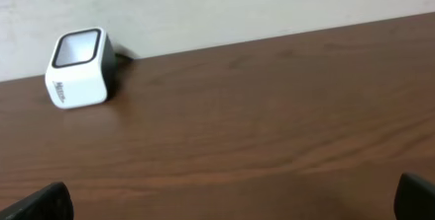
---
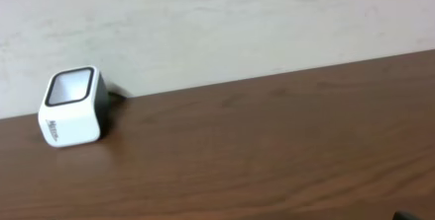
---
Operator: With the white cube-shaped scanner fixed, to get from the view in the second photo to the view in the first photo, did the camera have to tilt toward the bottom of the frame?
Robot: yes
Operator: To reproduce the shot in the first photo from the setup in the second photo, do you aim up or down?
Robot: down
